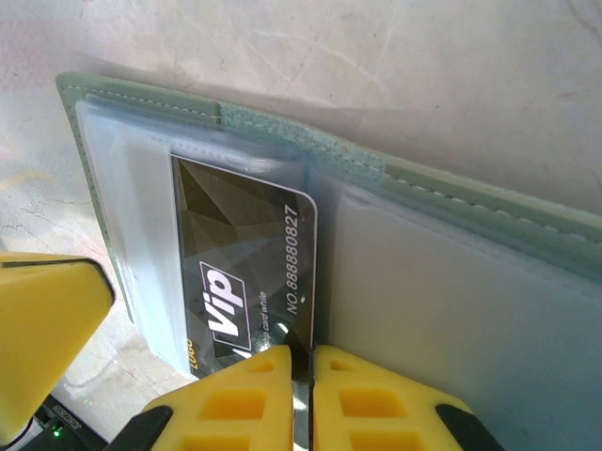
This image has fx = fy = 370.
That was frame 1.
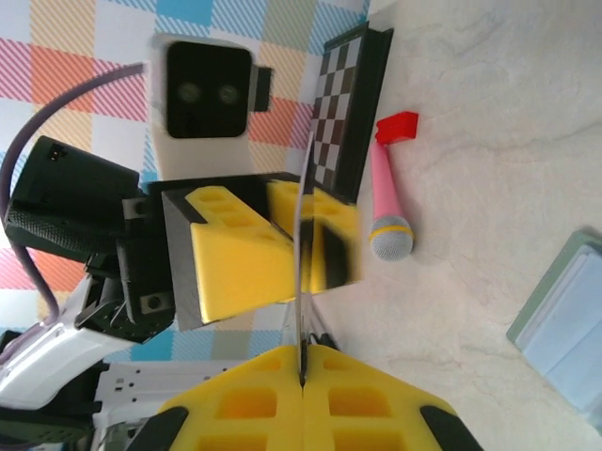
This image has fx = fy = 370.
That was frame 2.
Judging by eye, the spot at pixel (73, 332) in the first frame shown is 9.4 cm from the camera.
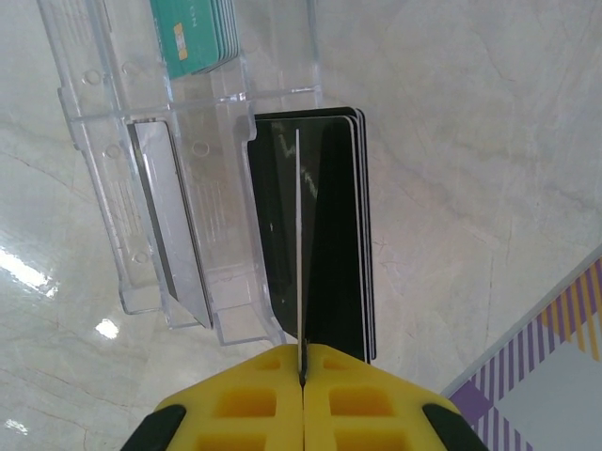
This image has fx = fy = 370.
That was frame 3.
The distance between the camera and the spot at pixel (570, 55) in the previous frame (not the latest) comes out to 27.9 cm.
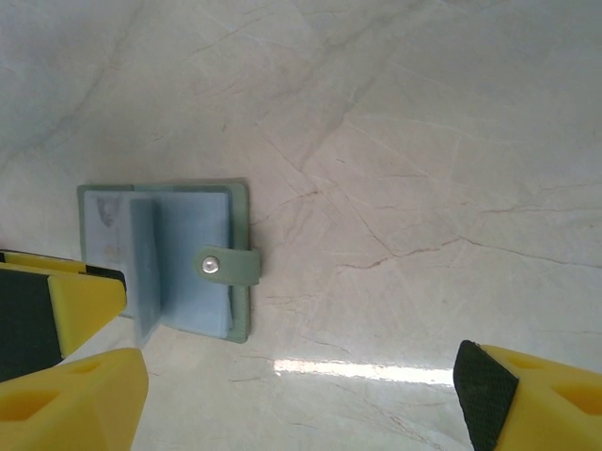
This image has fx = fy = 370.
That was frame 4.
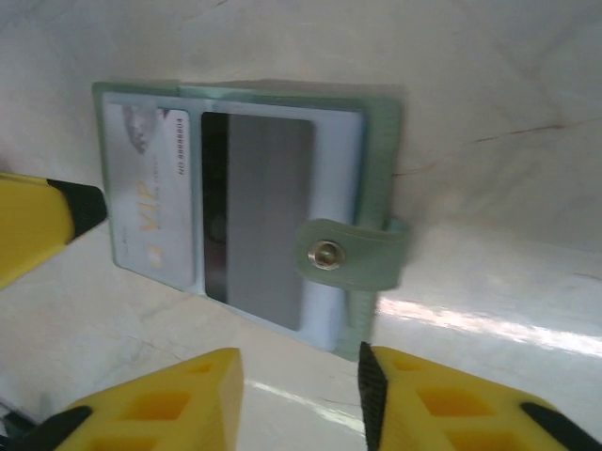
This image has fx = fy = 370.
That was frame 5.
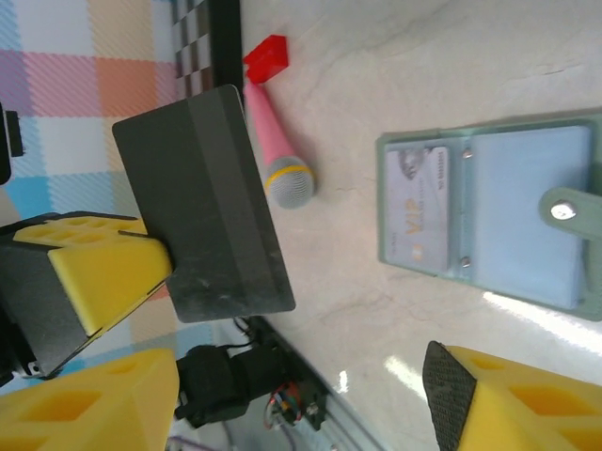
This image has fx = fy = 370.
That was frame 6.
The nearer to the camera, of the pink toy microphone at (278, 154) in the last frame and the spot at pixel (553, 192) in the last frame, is the spot at pixel (553, 192) in the last frame.
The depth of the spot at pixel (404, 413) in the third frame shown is 6.0 cm.
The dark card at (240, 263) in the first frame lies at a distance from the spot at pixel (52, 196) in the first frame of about 12.0 cm.
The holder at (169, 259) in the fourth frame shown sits 25.5 cm from the camera.
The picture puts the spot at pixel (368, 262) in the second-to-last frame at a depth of 11.4 cm.
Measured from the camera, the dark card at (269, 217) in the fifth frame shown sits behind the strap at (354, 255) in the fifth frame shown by 3.6 cm.
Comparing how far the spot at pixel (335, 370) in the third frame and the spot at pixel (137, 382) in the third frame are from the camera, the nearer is the spot at pixel (335, 370) in the third frame.
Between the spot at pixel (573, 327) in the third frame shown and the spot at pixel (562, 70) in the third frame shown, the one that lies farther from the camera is the spot at pixel (573, 327) in the third frame shown.
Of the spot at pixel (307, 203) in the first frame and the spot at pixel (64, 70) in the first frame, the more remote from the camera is the spot at pixel (64, 70) in the first frame.
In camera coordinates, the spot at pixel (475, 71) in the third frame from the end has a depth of 17.7 cm.
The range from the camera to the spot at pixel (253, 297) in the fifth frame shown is 16.4 cm.
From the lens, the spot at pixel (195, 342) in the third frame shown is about 23.9 cm away.
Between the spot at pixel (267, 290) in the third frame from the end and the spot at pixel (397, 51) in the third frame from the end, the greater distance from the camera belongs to the spot at pixel (267, 290) in the third frame from the end.
